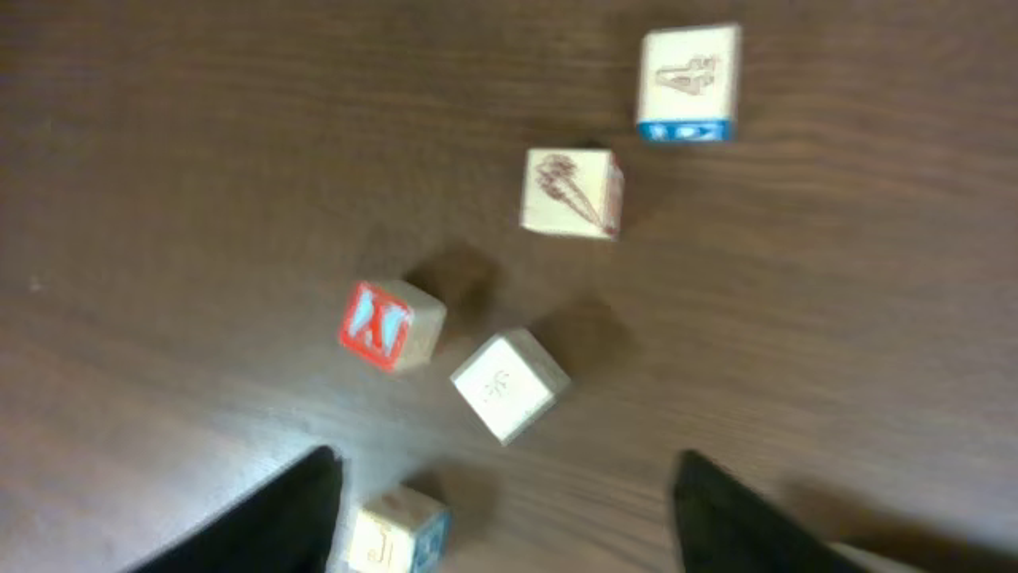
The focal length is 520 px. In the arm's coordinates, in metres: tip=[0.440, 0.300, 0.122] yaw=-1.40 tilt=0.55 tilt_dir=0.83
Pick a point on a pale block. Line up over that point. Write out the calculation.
Pale block: at (575, 175)
Spot straight below the gripper: (612, 369)
Gap right in the image ~ -0.008 m
Gap up in the image ~ 0.075 m
Image right, in the arm's axes = (cos(yaw), sin(yaw)) = (cos(-1.40), sin(-1.40)) = (0.170, -0.985)
Image up, in the arm's axes = (-sin(yaw), cos(yaw)) = (0.985, 0.170)
Move = gap right * image right + gap up * image up = -0.008 * (0.170, -0.985) + 0.075 * (0.985, 0.170) = (0.073, 0.021) m
New position = tip + move = (0.440, 0.300) + (0.073, 0.021) = (0.513, 0.321) m
Length of the move = sqrt(0.073**2 + 0.021**2) = 0.076 m
Lined up to begin with (within 0.02 m)? 0.076 >= 0.02, so no
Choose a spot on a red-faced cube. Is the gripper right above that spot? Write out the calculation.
Red-faced cube: at (390, 328)
Spot straight below the gripper: (612, 369)
Gap right in the image ~ -0.087 m
Gap up in the image ~ 0.016 m
Image right, in the arm's axes = (cos(yaw), sin(yaw)) = (cos(-1.40), sin(-1.40)) = (0.170, -0.985)
Image up, in the arm's axes = (-sin(yaw), cos(yaw)) = (0.985, 0.170)
Move = gap right * image right + gap up * image up = -0.087 * (0.170, -0.985) + 0.016 * (0.985, 0.170) = (0.001, 0.088) m
New position = tip + move = (0.440, 0.300) + (0.001, 0.088) = (0.441, 0.388) m
Length of the move = sqrt(0.001**2 + 0.088**2) = 0.088 m
Lined up (within 0.02 m)? 0.088 >= 0.02, so no
